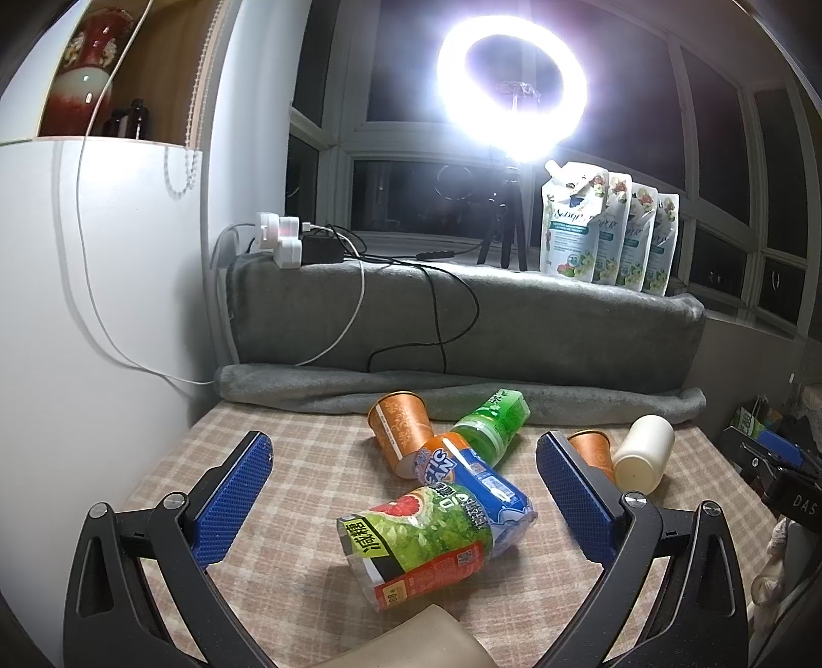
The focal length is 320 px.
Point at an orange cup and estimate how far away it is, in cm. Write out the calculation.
Location: (398, 418)
Endpoints: (380, 446), (429, 423)
Apparent span = sqrt((429 - 380)^2 + (446 - 423)^2) = 54 px
True span ≈ 5.9 cm
Distance = focal length * true span / apparent span = 320 * 5.9 / 54 = 35.0 cm
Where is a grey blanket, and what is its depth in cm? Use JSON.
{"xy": [275, 386], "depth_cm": 41.0}
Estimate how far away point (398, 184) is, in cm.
108.1
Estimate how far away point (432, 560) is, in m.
0.167
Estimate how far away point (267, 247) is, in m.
0.396
